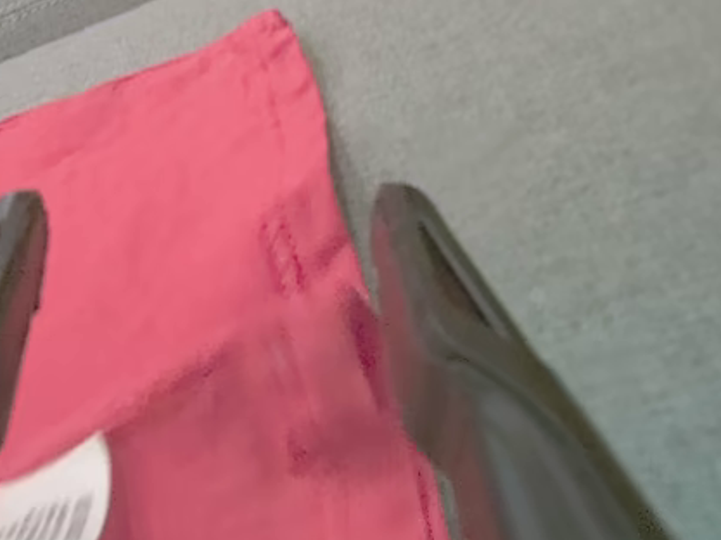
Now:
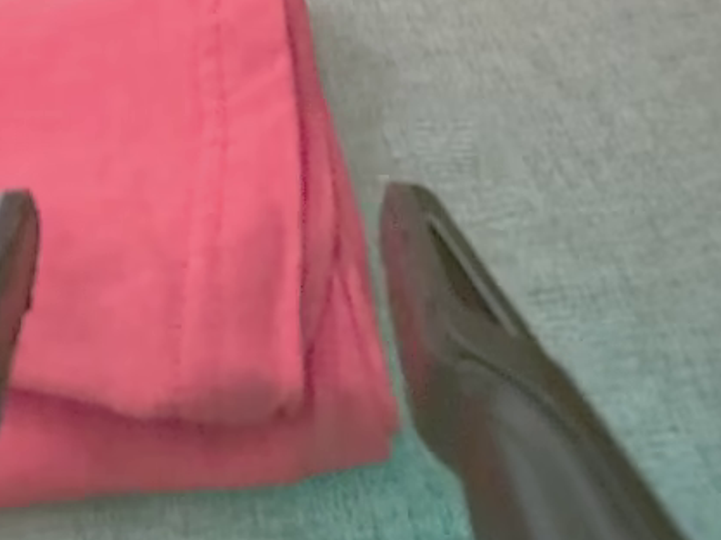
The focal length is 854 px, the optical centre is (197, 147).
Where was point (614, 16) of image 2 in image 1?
out of view
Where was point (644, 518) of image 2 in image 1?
on the gripper
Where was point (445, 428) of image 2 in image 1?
on the gripper
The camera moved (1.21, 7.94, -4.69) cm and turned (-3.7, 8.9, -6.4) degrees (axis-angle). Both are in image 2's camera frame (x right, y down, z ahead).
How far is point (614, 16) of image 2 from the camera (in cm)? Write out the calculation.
Match in image 1: out of view, so can't triangulate
Estimated depth ≈ 17.7 cm
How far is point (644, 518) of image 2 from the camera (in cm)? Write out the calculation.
Match in image 1: it moves with the camera, so can't triangulate
Estimated depth ≈ 6.5 cm
